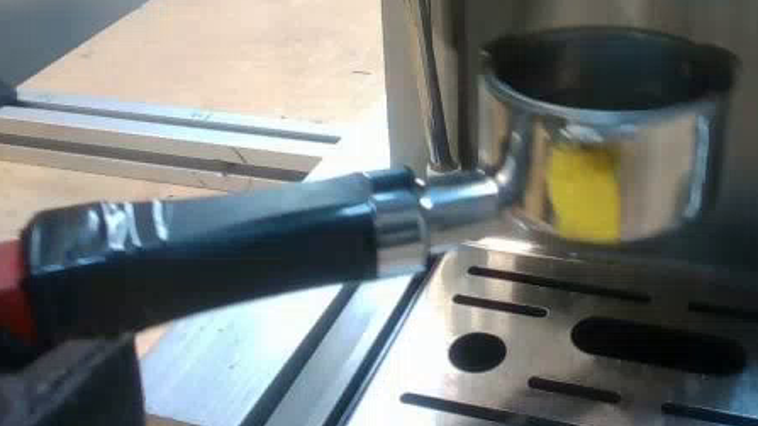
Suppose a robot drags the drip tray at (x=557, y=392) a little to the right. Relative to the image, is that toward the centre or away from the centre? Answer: away from the centre
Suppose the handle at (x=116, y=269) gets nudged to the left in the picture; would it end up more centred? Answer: no
